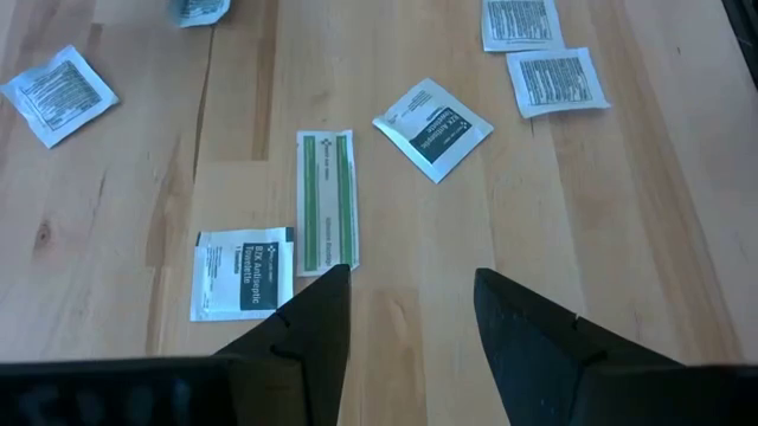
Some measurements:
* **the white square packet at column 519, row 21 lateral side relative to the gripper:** right
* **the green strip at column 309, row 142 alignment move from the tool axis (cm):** left 5.5, up 1.7
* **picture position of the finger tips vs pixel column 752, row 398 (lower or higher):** higher
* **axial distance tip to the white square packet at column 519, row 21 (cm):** 19.9
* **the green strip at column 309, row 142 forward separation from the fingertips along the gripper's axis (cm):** 14.1
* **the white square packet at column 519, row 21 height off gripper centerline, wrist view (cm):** up 9.2
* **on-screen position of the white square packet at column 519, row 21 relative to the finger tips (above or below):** above
